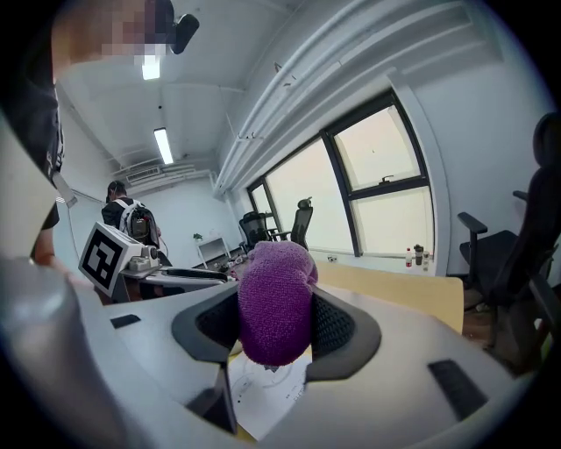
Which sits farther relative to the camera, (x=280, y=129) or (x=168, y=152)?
(x=168, y=152)

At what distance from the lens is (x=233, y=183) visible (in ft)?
11.302

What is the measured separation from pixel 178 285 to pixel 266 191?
9.285 ft

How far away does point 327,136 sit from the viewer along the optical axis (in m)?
1.381

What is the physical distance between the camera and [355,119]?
1.057m

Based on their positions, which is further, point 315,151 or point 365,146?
point 315,151

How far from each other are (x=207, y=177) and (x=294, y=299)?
4.600m

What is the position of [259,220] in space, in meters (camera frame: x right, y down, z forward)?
(-0.353, -0.011, 2.560)

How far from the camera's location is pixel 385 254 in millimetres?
1320

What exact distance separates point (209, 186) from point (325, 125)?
145.73 inches

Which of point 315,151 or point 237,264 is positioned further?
point 237,264

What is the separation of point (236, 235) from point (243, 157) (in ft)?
8.730

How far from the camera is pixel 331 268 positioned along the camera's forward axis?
1.654 ft

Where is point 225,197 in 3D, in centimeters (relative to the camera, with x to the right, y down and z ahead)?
(-157.8, -71.7, 388.5)

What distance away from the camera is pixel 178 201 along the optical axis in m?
3.376

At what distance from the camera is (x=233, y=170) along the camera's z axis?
8.270 ft

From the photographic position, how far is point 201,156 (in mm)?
3349
